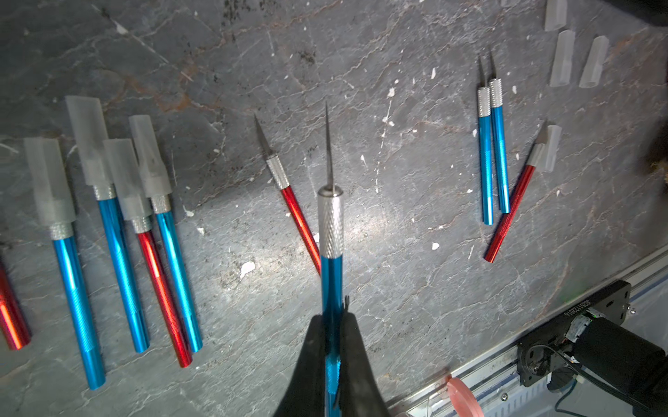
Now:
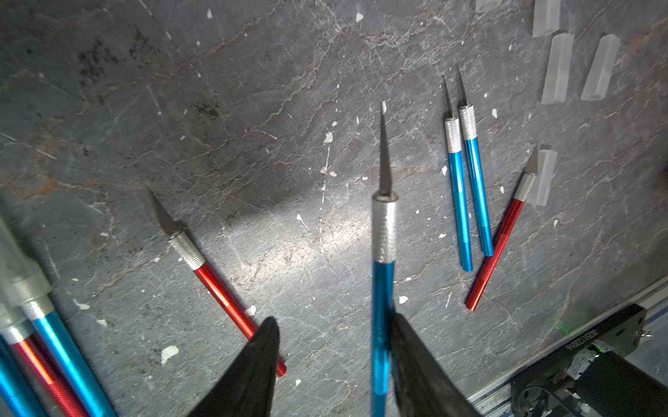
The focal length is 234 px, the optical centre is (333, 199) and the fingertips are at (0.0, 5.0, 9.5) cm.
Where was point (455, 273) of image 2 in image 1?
[477, 227]
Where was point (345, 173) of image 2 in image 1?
[400, 124]
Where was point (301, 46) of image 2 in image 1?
[379, 16]
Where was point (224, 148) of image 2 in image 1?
[314, 90]
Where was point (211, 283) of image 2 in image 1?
[292, 205]
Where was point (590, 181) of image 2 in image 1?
[585, 159]
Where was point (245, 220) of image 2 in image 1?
[322, 154]
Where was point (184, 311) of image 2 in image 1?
[265, 230]
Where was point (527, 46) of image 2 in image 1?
[540, 37]
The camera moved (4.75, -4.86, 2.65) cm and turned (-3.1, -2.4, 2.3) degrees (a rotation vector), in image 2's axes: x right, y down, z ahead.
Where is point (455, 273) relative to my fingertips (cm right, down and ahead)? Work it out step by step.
Match in image 1: (477, 227)
Lens distortion: small
Corrected for the turn = (477, 227) rotated by (3.1, 2.4, -2.3) degrees = (491, 209)
Shift in y = 209 − 273 = -64 px
Pixels from centre = 209 − 199 = 10 px
Depth = (focal length × move down − pixels from centre × move ahead) / shift = (234 × (-4.86) − 10 × 2.65) / (-64) = (-1137.24 − 26.5) / (-64) = -1163.74 / (-64) = 18.2 cm
Right of the camera ≈ 9.4 cm
Down from the camera ≈ 5.4 cm
Offset = (right, down, depth) − fingertips = (9.4, 5.4, 18.2) − (0.0, 5.0, 9.5) = (9.4, 0.4, 8.7) cm
Between the fingers? no
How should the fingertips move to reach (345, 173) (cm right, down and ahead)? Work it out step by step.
Match in image 1: (400, 124)
Lens distortion: small
Corrected for the turn = (400, 124) rotated by (3.1, 2.4, -2.3) degrees = (409, 106)
Shift in y = 106 − 173 = -67 px
Pixels from centre = 106 − 199 = -93 px
Depth = (focal length × move down − pixels from centre × move ahead) / shift = (234 × (-4.86) − (-93) × 2.65) / (-67) = (-1137.24 − (-246.45)) / (-67) = -890.79 / (-67) = 13.3 cm
Right of the camera = (x − centre x) × depth / focal length = (345 − 333) × 13.3 / 234 = 0.7 cm
Down from the camera = (y − centre y) × depth / focal length = (173 − 199) × 13.3 / 234 = -1.5 cm
Offset = (right, down, depth) − fingertips = (0.7, -1.5, 13.3) − (0.0, 5.0, 9.5) = (0.7, -6.5, 3.8) cm
Between the fingers? no
